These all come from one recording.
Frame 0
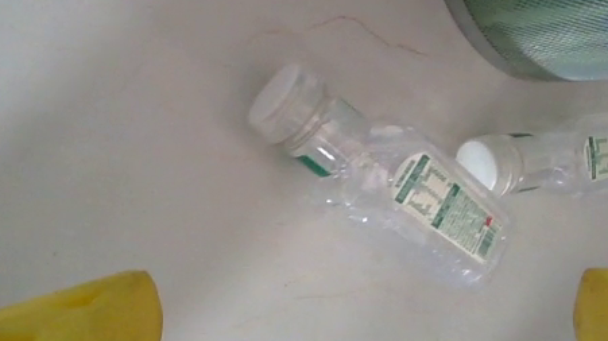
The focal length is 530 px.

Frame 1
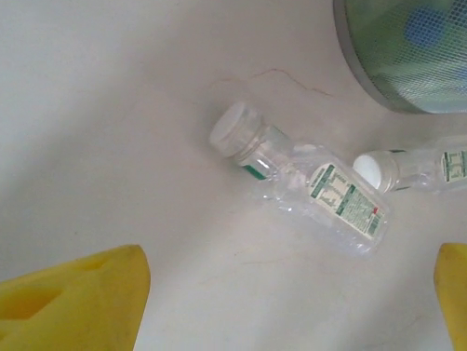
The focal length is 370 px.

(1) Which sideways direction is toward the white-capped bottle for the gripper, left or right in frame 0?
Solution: right
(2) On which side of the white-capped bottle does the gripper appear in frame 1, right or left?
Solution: left
